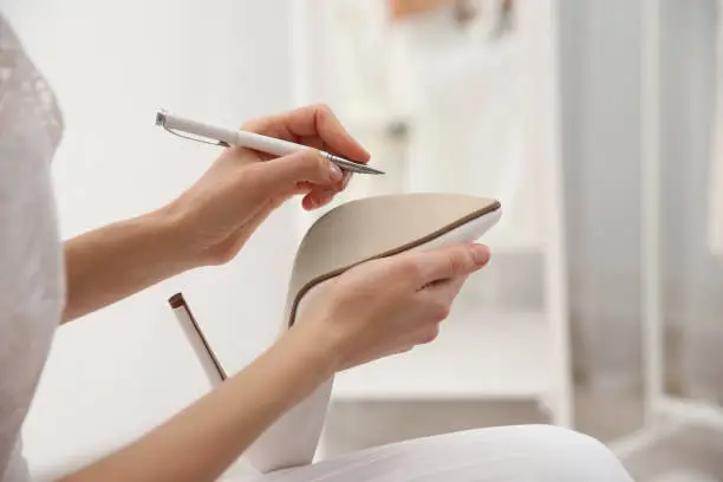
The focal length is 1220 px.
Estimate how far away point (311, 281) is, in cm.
71.1
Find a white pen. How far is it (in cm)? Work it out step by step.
Position in the image: (246, 141)
Endpoints: (156, 119), (380, 171)
Size in the image = sqrt((380 - 156)^2 + (171 - 119)^2) = 230 px
True size: about 13.8 cm
Depth = focal length * true size / size in the image = 1220 * 13.8 / 230 = 73.2 cm
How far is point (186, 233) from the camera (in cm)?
76.6
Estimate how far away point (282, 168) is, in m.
0.701
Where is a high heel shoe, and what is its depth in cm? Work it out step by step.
Position in the image: (337, 258)
Endpoints: (249, 461), (419, 194)
Size in the image = sqrt((419 - 249)^2 + (461 - 194)^2) = 317 px
True size: about 18.9 cm
Depth = focal length * true size / size in the image = 1220 * 18.9 / 317 = 72.7 cm
